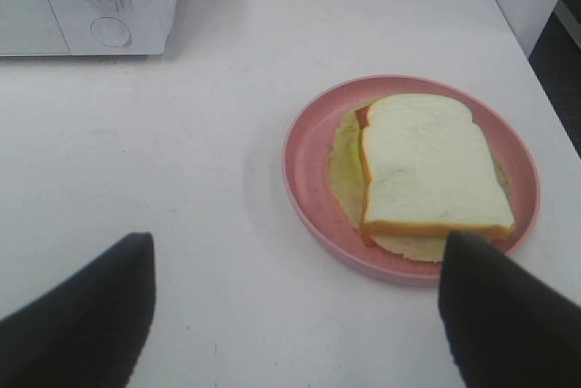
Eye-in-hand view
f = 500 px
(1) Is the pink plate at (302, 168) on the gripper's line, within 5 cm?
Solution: nope
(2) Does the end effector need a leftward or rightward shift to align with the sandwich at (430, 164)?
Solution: right
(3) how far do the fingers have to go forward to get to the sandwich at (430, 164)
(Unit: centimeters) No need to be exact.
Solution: 25 cm
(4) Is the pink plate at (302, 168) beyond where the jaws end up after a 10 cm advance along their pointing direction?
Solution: yep
